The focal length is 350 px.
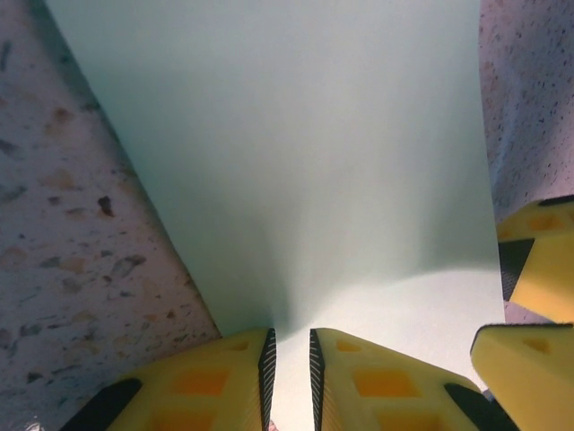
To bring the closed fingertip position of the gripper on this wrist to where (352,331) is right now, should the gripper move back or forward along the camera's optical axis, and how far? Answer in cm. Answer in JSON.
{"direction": "forward", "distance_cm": 2.2}

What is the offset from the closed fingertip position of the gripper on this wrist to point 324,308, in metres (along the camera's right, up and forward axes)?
(0.010, 0.007, 0.009)

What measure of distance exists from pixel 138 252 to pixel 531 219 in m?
0.14

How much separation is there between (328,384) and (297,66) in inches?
2.38

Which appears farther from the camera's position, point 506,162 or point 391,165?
point 506,162

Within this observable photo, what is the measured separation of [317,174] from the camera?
0.270 feet

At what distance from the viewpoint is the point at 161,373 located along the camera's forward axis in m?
0.07

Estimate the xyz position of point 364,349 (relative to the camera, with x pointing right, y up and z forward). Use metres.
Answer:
(0.017, -0.029, 0.075)

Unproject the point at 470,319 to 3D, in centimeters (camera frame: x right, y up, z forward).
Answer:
(8.3, -4.7, 15.7)

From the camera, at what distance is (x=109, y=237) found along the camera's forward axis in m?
0.06

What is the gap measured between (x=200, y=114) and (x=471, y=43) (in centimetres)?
8.2

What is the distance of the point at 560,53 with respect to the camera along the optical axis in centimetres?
13.4

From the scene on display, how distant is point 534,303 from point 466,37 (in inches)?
3.97

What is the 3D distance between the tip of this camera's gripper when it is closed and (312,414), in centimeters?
4.6

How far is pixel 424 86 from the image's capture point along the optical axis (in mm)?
92

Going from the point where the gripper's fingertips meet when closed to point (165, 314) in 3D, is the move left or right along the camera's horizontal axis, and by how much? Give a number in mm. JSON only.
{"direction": "left", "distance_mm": 26}

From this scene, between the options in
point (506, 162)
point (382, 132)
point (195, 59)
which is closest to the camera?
point (195, 59)

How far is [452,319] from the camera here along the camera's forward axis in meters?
0.15

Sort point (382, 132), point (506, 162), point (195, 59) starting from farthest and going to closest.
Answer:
point (506, 162) → point (382, 132) → point (195, 59)

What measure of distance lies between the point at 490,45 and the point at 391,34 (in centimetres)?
4.6

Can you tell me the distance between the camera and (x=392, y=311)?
125 millimetres

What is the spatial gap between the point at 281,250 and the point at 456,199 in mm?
76

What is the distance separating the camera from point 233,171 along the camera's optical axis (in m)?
0.07

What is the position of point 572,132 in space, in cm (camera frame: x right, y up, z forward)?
(14.5, 4.2, 17.5)

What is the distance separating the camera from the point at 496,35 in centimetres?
10.4

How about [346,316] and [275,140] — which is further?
[346,316]
